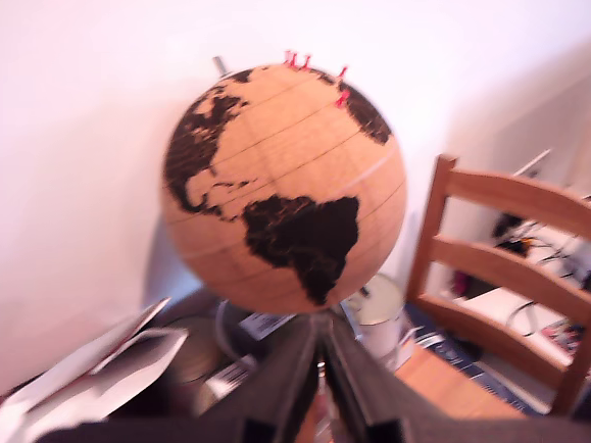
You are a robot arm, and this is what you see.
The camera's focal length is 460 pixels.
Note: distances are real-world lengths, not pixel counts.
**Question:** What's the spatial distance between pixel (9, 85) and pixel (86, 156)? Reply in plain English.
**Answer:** About 3.4 in, straight-line.

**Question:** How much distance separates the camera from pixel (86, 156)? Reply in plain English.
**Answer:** Close to 17.4 in.

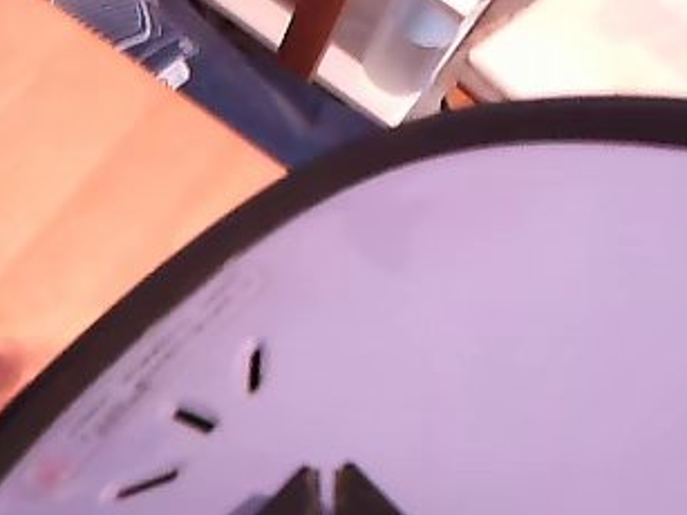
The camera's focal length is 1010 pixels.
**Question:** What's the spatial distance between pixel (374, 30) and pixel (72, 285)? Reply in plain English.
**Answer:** About 29.7 in, straight-line.

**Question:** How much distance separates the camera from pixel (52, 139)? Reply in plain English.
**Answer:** Close to 16.9 in.

